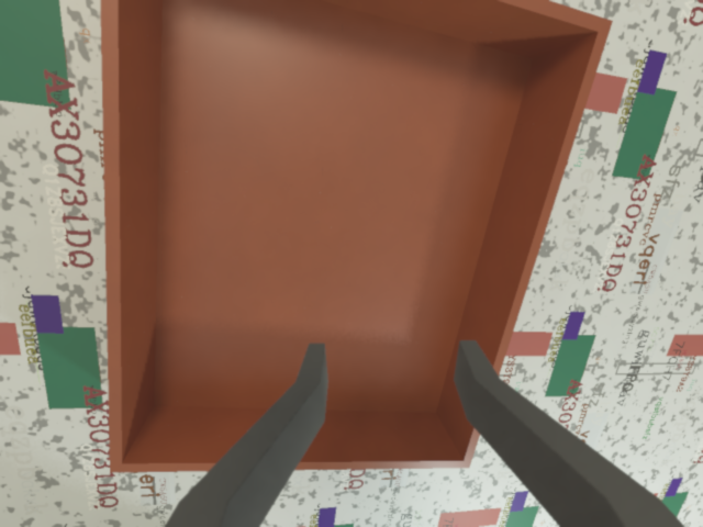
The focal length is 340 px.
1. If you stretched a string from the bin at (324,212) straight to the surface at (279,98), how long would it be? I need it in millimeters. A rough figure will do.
79 mm
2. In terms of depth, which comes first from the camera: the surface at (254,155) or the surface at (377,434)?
The surface at (254,155)
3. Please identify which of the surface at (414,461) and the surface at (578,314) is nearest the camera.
The surface at (414,461)
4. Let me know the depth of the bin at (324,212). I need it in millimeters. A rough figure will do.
246 mm
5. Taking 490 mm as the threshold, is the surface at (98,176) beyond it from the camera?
No
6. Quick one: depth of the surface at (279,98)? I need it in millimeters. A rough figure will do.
220 mm
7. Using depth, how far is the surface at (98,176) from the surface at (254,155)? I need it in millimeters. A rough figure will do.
99 mm
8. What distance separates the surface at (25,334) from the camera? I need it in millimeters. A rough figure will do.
238 mm
